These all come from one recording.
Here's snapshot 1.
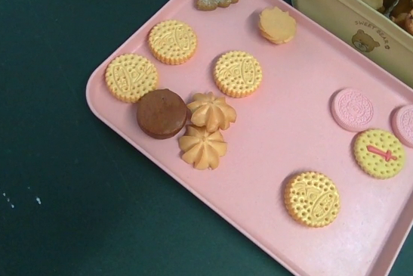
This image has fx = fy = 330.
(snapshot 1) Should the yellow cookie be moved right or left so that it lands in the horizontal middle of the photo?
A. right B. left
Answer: B
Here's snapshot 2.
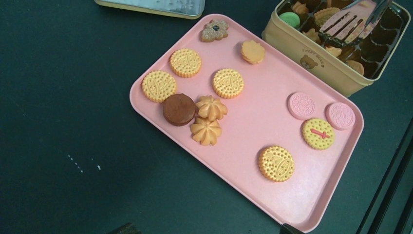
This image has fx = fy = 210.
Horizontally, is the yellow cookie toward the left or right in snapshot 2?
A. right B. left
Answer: A
